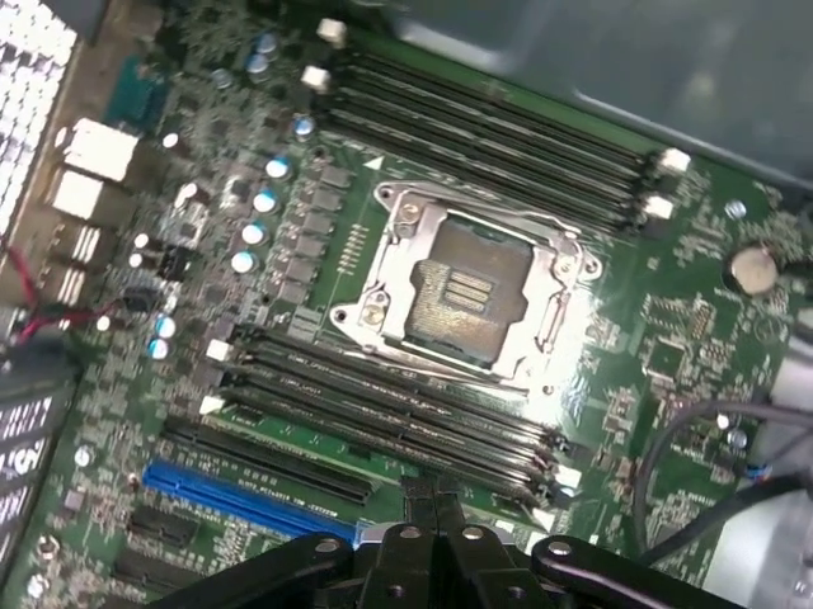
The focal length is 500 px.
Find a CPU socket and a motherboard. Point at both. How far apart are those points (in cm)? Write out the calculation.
CPU socket: at (473, 278), depth: about 21.3 cm
Motherboard: at (396, 265), depth: about 20.7 cm
Offset across the image: about 3.3 cm
Depth offset = 21.3 - 20.7 = 0.6 cm
Straight-line distance = sqrt(offset across the image^2 + depth offset^2) = sqrt(3.3^2 + 0.6^2) = 3.4 cm
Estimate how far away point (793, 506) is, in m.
0.229
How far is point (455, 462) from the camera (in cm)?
21.4
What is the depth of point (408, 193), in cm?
21.2
